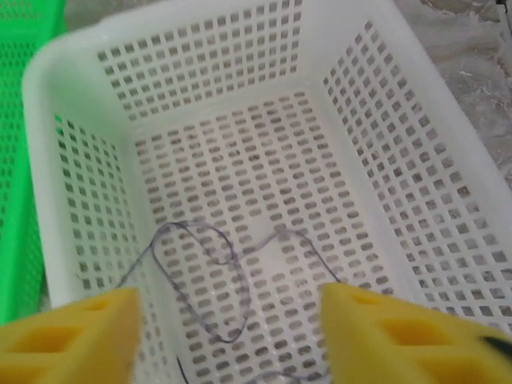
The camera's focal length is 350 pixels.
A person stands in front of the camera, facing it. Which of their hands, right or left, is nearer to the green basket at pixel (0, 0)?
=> right
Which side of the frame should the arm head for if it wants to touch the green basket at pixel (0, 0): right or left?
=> left
